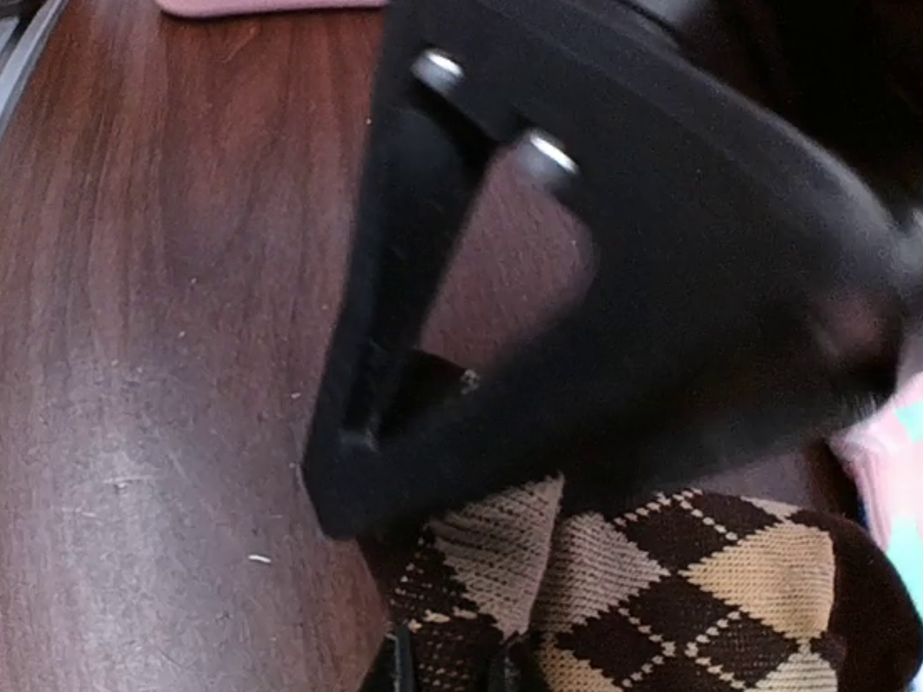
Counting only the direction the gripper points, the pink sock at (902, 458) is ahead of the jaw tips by 5.3 centimeters.
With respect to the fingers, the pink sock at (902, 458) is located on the right.
